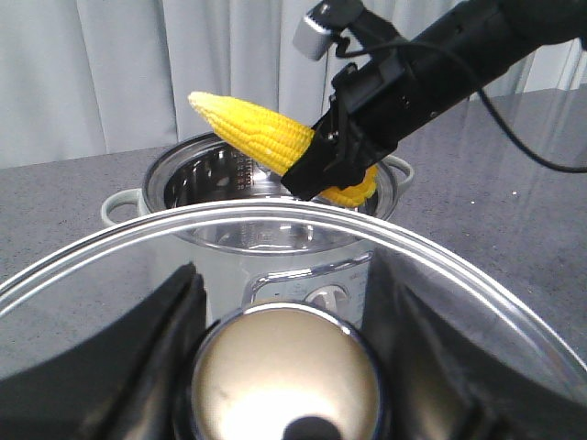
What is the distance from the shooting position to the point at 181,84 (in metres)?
0.723

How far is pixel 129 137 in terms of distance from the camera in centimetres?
74.0

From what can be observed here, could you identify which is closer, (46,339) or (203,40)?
(46,339)

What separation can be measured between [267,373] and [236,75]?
723mm

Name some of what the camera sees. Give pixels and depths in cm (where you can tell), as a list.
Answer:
- glass lid [275,224]
- open pot [175,183]: 43.6 cm
- corn [260,137]: 37.9 cm

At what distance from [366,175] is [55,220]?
1.390 ft

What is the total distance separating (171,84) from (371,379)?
70.9 cm

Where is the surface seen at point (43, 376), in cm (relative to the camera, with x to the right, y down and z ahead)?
(-3.8, 2.7, 6.9)

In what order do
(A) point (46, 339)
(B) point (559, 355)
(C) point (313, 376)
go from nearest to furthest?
(C) point (313, 376) → (B) point (559, 355) → (A) point (46, 339)

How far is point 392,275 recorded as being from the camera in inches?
4.31

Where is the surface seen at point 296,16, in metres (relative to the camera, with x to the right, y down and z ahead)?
(0.004, -0.308, 0.757)

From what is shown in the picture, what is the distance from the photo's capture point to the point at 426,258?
174mm

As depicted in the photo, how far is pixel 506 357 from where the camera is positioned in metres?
0.149

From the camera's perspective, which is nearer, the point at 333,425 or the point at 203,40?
the point at 333,425

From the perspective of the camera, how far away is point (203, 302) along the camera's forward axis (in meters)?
0.107

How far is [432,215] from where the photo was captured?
0.622 meters

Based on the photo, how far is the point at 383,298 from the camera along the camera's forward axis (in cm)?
10.9

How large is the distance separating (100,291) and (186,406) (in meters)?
0.422
